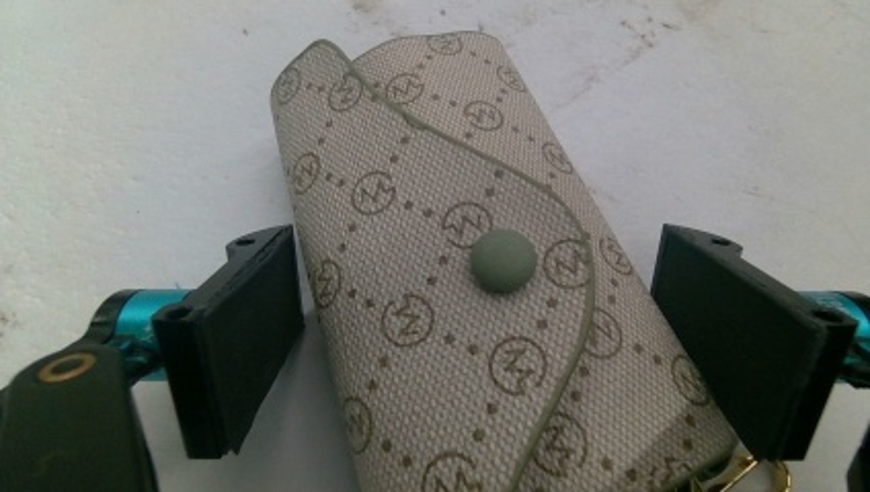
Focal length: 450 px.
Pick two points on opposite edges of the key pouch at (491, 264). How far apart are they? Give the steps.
Actual size ~ 5.5 cm
Opposite edges: (318, 307), (611, 236)
Size in pixels = sqrt((611 - 318)**2 + (307 - 236)**2) = 301 px
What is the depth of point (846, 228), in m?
0.110
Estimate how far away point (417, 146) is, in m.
0.081
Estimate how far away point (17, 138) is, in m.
0.123
